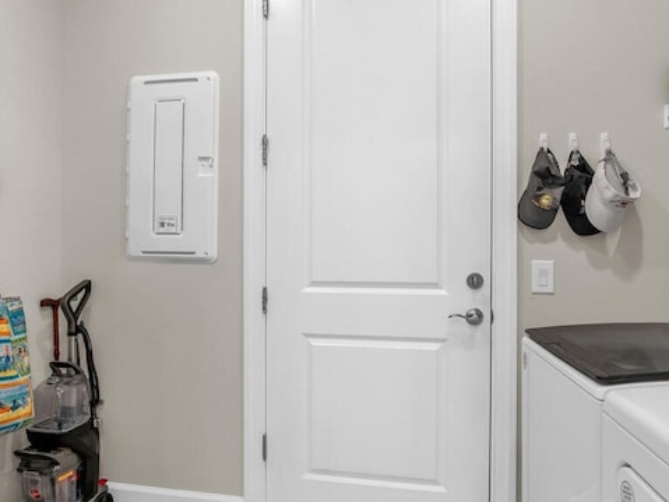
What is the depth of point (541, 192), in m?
1.823
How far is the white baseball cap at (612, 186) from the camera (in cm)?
174.2
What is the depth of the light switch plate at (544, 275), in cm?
186.4
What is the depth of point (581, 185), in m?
1.801
